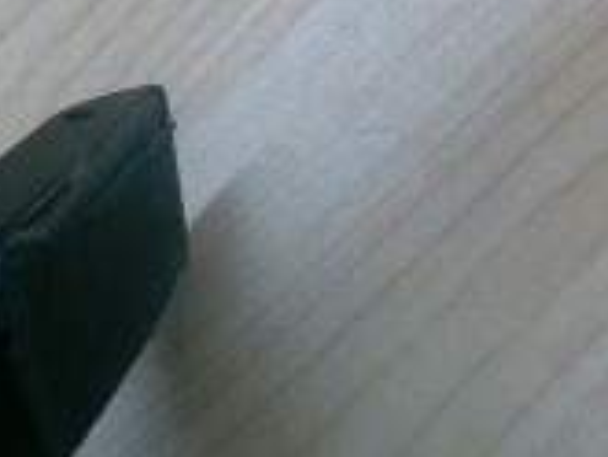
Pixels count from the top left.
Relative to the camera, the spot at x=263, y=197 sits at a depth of 4.2 inches.
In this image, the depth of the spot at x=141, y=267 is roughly 3.4 inches.
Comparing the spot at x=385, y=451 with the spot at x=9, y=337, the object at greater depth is the spot at x=385, y=451.
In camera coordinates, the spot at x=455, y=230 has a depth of 3.9 inches.
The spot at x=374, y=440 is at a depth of 3.7 inches.
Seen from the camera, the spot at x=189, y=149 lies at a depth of 4.3 inches.
